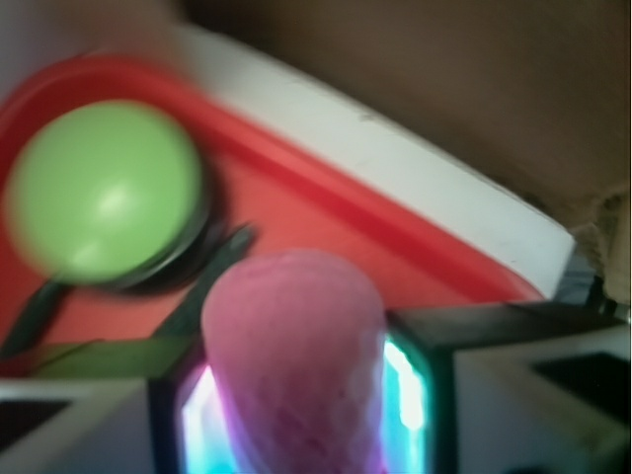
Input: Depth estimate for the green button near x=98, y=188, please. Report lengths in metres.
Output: 0.111 m.
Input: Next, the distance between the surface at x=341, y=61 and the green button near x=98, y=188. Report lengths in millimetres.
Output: 124 mm.
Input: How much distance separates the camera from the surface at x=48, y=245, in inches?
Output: 4.3 in.
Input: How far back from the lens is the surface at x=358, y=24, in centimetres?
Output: 13.7 cm.
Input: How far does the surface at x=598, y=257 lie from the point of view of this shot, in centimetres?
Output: 15.0 cm.
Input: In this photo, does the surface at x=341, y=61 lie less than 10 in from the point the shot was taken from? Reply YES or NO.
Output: YES.
